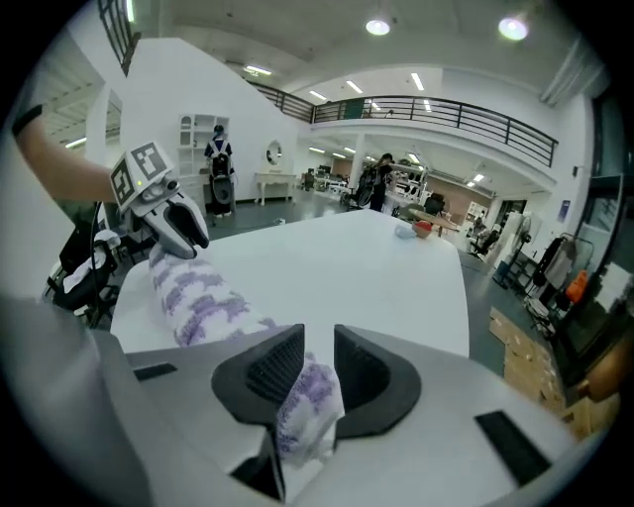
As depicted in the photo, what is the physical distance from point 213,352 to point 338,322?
0.679 ft

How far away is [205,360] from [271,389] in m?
0.050

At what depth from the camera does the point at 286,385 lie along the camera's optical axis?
0.092 m

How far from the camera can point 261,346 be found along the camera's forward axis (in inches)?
3.06

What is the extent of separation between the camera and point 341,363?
0.316 feet

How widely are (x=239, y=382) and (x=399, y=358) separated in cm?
7.6

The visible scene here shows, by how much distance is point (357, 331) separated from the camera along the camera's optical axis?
0.098m

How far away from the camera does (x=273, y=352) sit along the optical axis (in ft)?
0.265

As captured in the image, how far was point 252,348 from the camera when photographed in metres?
0.073

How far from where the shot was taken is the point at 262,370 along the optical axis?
0.228 feet

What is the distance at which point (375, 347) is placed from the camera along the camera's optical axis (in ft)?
0.246

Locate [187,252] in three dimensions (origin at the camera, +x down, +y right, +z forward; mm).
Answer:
(-6, -195, 180)

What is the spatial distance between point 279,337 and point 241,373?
3.9 cm

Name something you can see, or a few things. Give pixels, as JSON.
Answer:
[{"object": "towel", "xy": [203, 296]}]

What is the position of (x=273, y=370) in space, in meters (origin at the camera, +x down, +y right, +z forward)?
(0.073, -0.029, 0.080)
